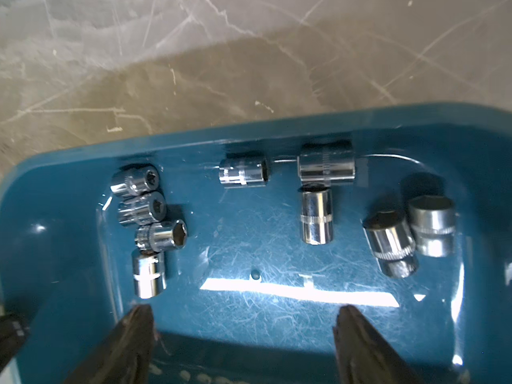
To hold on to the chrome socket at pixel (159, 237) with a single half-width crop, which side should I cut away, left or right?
right
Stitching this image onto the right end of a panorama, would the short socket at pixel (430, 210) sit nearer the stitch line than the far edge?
no
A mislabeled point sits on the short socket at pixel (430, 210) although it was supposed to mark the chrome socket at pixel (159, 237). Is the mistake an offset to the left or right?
right
